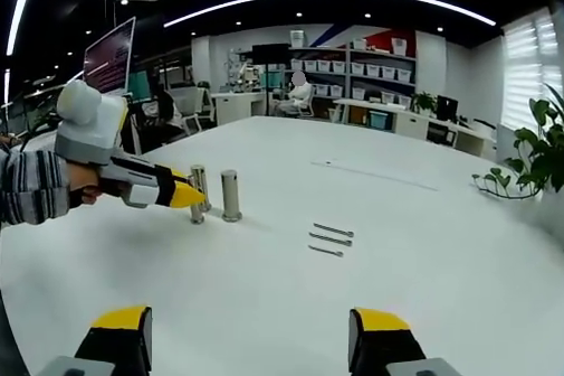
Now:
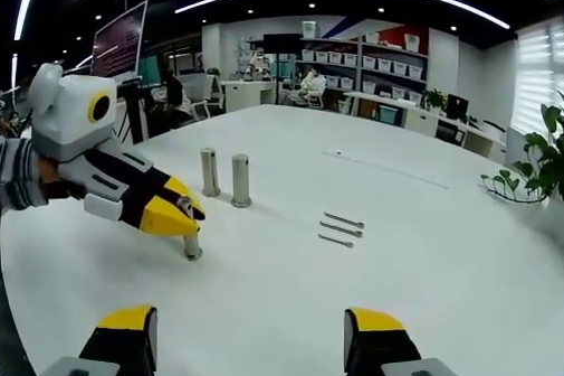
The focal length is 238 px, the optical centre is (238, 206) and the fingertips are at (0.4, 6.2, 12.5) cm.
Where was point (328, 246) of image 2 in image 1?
[318, 257]
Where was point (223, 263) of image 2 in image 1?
[216, 276]
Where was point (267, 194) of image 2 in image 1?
[256, 207]
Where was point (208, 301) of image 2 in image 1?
[202, 312]
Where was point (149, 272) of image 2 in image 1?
[144, 284]
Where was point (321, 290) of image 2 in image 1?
[312, 299]
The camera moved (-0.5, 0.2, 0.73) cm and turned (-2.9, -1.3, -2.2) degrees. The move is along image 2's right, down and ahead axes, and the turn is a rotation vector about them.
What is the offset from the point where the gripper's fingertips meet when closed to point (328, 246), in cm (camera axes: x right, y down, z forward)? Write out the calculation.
Match in image 1: (318, 257)
Lens distortion: small
Without the rotation = (318, 257) rotated by (2.9, 1.3, 2.2) degrees = (321, 248)
Disparity in x = 321 − 328 = -7 px, too small to triangulate
Depth by eye ≈ 23.0 cm
Right of the camera ≈ 9.4 cm
Down from the camera ≈ 4.2 cm
Offset = (right, down, depth) − fingertips = (9.4, 4.2, 23.0) − (0.4, 6.2, 12.5) = (9.0, -2.0, 10.5) cm
Is that point where the fingertips would close? no
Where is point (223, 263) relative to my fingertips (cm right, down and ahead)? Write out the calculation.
Match in image 1: (216, 276)
Lens distortion: small
Without the rotation = (216, 276) rotated by (2.9, 1.3, 2.2) degrees = (219, 262)
Disparity in x = 219 − 223 = -4 px, too small to triangulate
Depth by eye ≈ 21.7 cm
Right of the camera = (x − centre x) × depth ÷ focal length = (223 − 238) × 21.7 ÷ 238 = -1.4 cm
Down from the camera = (y − centre y) × depth ÷ focal length = (263 − 206) × 21.7 ÷ 238 = 5.2 cm
Offset = (right, down, depth) − fingertips = (-1.4, 5.2, 21.7) − (0.4, 6.2, 12.5) = (-1.8, -1.0, 9.2) cm
Is that point where the fingertips would close? no
